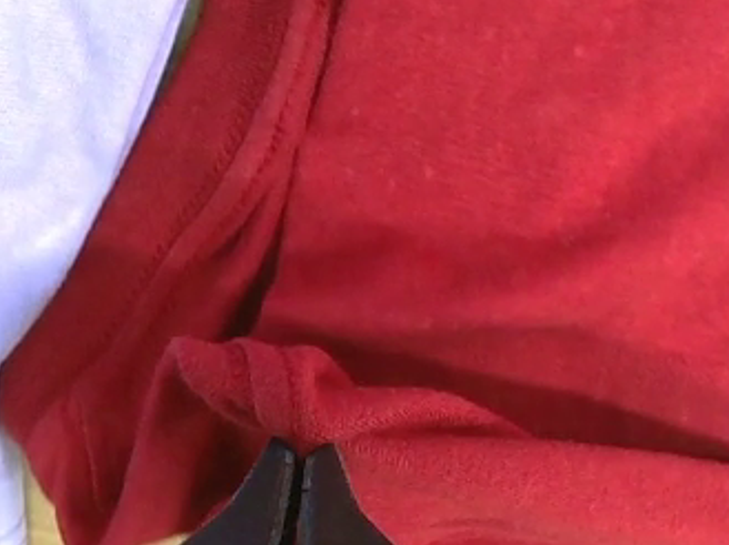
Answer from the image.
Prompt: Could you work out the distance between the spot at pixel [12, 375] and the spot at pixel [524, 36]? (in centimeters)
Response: 13.4 centimeters or so.

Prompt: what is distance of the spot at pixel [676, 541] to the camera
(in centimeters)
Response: Roughly 22.1 centimeters from the viewpoint.

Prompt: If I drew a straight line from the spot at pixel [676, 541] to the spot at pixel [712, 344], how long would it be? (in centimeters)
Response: About 5.3 centimeters apart.

